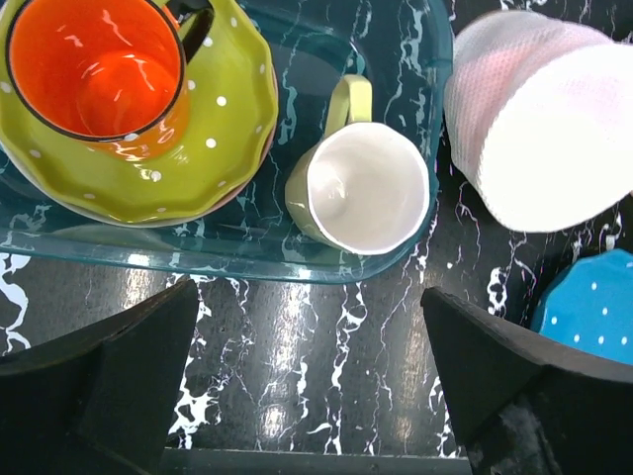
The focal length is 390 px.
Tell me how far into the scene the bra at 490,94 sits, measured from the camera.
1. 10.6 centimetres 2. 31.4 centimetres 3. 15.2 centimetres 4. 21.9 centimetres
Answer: 2. 31.4 centimetres
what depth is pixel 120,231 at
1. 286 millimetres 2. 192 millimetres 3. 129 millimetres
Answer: 1. 286 millimetres
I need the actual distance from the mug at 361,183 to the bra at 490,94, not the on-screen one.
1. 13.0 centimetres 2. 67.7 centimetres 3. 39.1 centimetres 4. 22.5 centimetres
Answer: 1. 13.0 centimetres
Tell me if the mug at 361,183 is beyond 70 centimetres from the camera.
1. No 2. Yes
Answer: 1. No
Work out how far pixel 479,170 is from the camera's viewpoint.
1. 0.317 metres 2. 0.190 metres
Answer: 1. 0.317 metres
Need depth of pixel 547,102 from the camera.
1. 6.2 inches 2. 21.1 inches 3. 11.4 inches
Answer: 3. 11.4 inches
